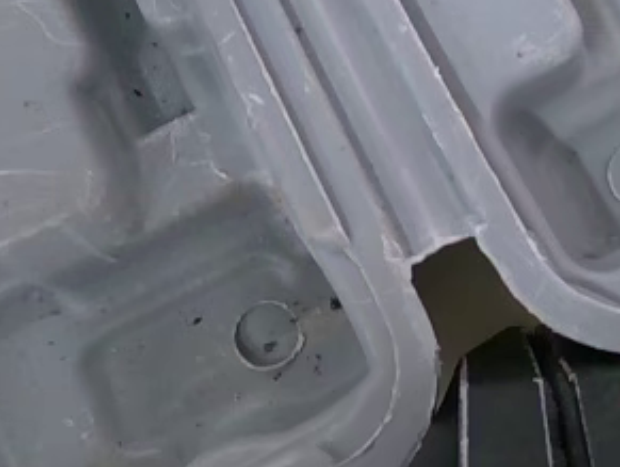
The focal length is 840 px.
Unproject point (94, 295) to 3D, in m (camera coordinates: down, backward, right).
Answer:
(0.008, -0.109, -0.026)

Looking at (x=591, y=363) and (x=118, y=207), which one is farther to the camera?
(x=118, y=207)

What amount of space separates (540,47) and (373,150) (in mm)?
20

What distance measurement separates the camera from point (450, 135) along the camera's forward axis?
8.4 cm

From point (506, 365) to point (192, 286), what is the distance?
0.136ft

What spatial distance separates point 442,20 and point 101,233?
0.04 meters

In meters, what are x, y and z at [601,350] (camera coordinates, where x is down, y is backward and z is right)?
(0.011, -0.079, 0.029)

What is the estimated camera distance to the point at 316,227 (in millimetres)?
84

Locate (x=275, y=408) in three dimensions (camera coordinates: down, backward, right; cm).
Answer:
(2.0, -9.7, -0.4)

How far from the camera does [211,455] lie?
0.08 metres

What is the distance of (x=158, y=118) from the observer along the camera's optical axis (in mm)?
103

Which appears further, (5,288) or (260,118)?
(5,288)

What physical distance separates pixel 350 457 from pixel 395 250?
2.0 centimetres

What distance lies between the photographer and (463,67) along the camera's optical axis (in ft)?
0.29

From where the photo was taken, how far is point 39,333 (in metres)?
0.11

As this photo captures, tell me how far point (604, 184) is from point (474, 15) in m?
0.02

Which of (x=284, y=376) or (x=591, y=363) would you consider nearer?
(x=591, y=363)

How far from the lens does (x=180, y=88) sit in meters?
0.10

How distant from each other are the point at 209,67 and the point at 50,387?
0.05 metres

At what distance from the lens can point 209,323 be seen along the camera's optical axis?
0.345ft

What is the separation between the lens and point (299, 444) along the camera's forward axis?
79 mm
